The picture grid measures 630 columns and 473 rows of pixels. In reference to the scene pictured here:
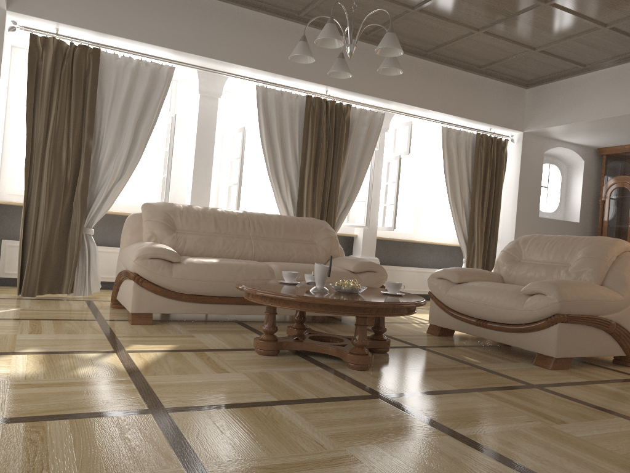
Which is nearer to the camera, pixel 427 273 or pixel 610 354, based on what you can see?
pixel 610 354

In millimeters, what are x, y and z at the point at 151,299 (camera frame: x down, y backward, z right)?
(439, -3795, -1136)

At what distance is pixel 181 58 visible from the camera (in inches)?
205

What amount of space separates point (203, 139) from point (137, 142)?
2.62ft

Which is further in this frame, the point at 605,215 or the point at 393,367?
the point at 605,215

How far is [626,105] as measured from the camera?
5.79 metres

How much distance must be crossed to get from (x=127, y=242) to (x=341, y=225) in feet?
8.16

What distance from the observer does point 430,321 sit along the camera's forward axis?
14.8 feet

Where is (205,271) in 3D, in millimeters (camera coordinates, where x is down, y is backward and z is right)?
(255, -3925, -790)

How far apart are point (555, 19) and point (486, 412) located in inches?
162

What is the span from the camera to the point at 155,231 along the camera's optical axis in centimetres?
430

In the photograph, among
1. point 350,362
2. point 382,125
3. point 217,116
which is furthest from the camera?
point 382,125

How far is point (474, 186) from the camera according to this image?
22.3ft

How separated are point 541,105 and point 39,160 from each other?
18.6 feet

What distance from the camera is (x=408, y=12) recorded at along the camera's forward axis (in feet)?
16.8

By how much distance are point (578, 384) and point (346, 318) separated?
2.27 meters

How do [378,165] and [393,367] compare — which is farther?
[378,165]

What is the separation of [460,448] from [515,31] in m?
4.65

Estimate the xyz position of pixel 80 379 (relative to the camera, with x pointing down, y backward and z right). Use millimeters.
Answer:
(615, -2347, -1007)

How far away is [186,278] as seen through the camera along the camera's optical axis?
3.85 meters

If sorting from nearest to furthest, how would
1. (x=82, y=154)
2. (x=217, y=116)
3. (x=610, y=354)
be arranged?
1. (x=610, y=354)
2. (x=82, y=154)
3. (x=217, y=116)

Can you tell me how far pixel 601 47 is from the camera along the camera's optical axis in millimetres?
5586

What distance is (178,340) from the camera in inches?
131
